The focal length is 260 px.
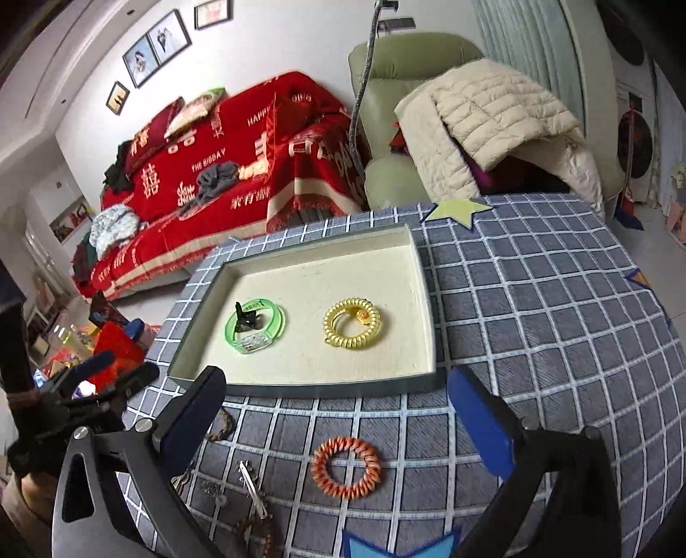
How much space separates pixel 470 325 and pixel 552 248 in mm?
179

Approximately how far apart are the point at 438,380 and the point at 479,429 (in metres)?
0.138

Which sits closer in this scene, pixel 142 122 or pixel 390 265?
pixel 390 265

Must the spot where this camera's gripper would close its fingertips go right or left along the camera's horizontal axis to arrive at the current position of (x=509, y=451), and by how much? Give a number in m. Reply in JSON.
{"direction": "right", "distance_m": 0.049}

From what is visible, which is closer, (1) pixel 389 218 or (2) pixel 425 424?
(2) pixel 425 424

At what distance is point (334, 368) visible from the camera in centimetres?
24.3

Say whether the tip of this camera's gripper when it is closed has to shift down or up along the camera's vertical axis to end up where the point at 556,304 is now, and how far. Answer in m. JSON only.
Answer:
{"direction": "up", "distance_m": 0.024}

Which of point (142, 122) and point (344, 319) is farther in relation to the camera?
point (142, 122)

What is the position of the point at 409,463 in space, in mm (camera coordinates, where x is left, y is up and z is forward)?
(-55, -128, 163)

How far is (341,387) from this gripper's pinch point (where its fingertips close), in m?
0.080

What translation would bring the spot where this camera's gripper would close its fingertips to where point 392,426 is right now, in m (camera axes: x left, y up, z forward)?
(-0.044, -0.070, 0.060)

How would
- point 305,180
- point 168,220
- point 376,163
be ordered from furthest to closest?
point 168,220
point 305,180
point 376,163

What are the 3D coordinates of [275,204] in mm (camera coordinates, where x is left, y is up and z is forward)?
(218, 323, 905)

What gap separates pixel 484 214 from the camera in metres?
0.338

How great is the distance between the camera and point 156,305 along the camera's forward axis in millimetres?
1514

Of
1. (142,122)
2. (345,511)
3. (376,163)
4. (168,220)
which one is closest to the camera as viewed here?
(345,511)

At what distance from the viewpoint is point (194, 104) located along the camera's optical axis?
3.998 ft

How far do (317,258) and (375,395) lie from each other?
0.219 m

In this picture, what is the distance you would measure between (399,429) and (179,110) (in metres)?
2.227

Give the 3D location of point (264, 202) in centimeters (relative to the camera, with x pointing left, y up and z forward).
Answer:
(28.4, 36.0, 98.5)

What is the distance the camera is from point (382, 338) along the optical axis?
25.1cm

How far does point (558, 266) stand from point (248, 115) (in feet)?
5.397

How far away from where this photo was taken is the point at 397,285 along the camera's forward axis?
0.296 m

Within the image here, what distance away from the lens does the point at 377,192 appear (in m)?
0.638

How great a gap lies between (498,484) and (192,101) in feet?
7.044

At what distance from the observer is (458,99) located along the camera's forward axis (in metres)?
0.459

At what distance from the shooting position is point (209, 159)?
1.405m
